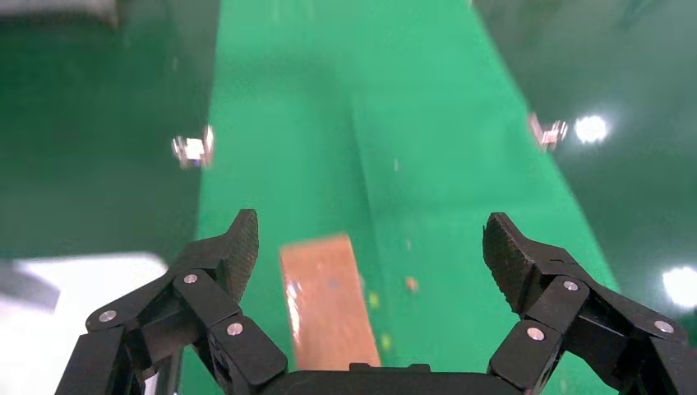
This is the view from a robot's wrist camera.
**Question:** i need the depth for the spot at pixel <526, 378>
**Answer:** I'd estimate 0.073 m.

